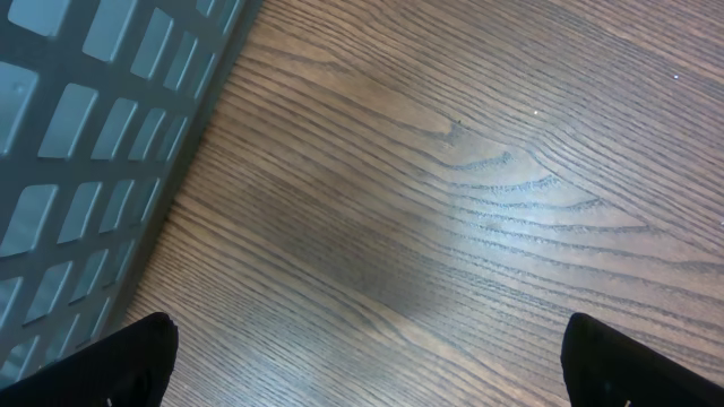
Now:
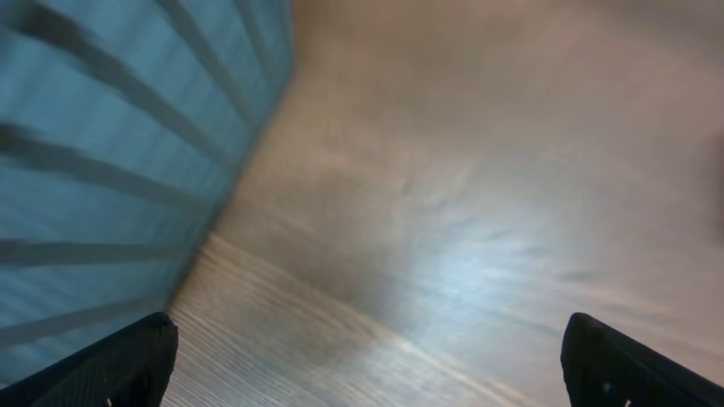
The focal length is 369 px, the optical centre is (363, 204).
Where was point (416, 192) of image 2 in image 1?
[467, 127]
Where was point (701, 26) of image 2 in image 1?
out of view
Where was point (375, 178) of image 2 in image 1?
[403, 107]
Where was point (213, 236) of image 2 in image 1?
[182, 200]
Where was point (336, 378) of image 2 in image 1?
[354, 381]
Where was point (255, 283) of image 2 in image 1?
[242, 260]
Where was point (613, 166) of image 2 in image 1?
out of view
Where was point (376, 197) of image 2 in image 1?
[405, 136]
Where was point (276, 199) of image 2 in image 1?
[262, 144]
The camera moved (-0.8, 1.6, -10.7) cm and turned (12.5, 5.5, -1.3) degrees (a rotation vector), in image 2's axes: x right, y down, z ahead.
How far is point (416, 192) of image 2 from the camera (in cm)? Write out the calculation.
In image 1: (467, 127)
Lens distortion: small
With the camera's turn undone = (467, 127) rotated by (-12.5, -5.5, 1.3) degrees = (429, 211)
Parallax in y = 211 - 192 = 19 px
Pixels from centre = 211 - 204 = 7 px
Depth = (focal length · move down - pixels from centre · move ahead) / parallax = (369 · 1.6 - 7 · (-10.7)) / 19 = (590.4 - (-74.9)) / 19 = 665.3 / 19 = 35.0 cm
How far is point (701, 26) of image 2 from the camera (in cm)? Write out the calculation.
In image 1: out of view, so can't triangulate
Depth ≈ 34.3 cm
